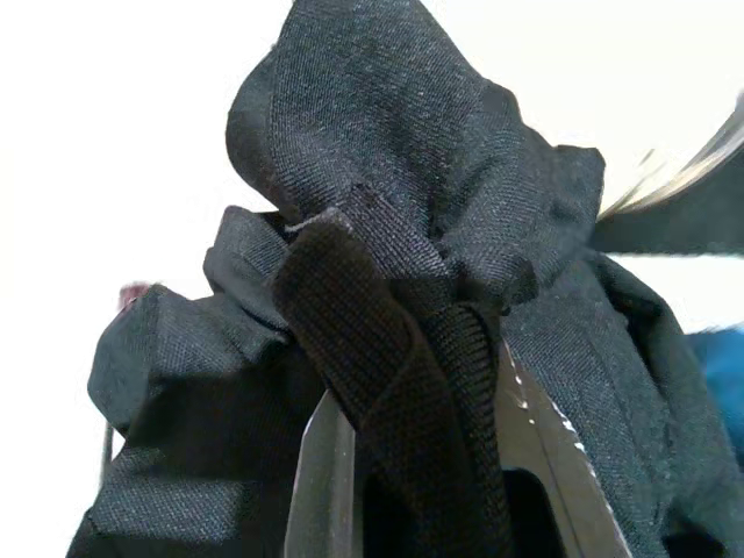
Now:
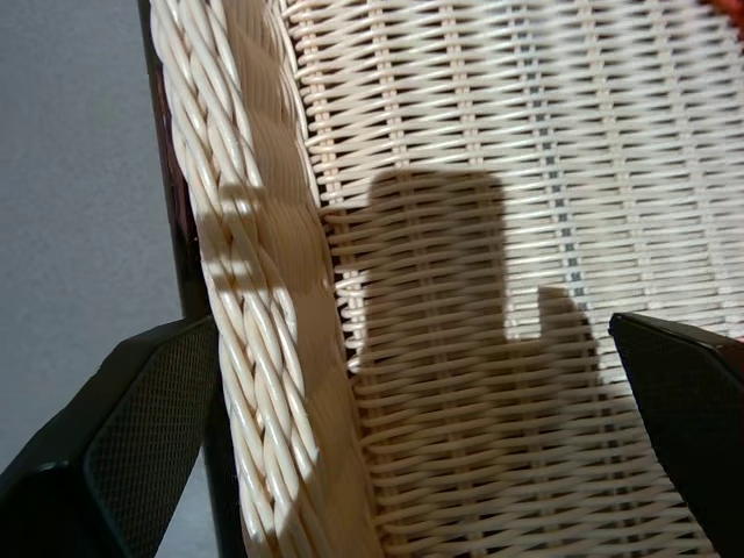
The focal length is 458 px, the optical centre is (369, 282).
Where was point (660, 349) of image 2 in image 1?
on the gripper
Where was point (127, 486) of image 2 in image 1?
on the gripper
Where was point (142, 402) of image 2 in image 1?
on the gripper
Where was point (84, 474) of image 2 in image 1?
on the gripper
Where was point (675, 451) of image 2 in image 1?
on the gripper
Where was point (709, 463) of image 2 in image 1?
on the gripper
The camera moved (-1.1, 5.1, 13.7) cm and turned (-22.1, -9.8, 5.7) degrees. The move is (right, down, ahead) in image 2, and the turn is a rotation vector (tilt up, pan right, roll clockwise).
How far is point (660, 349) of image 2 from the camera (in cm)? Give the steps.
In image 1: it moves with the camera, so can't triangulate
Estimated depth ≈ 8.8 cm
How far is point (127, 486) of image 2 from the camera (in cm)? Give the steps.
In image 1: it moves with the camera, so can't triangulate
Estimated depth ≈ 6.8 cm
